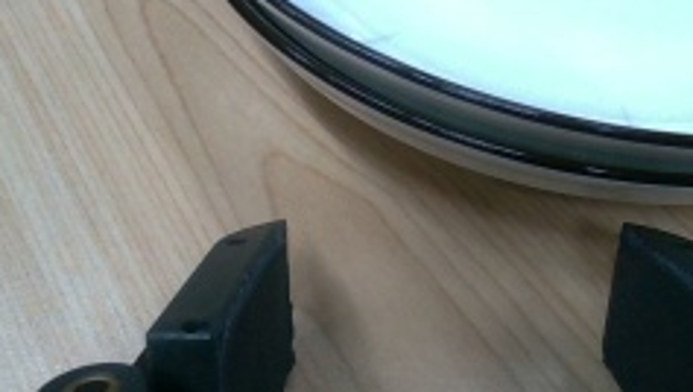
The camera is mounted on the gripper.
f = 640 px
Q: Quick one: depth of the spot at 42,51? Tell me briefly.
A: The camera is 5.9in from the spot at 42,51.
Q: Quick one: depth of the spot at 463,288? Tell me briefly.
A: The camera is 4.4in from the spot at 463,288.
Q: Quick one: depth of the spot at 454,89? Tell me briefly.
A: The camera is 3.3in from the spot at 454,89.
